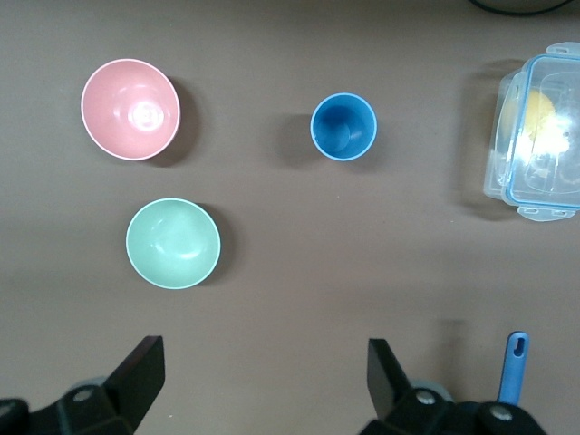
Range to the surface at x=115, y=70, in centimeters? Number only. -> 48.2
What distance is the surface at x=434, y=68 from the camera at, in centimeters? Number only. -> 53.3
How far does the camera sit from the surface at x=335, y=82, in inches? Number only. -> 21.0
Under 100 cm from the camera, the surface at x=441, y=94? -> yep
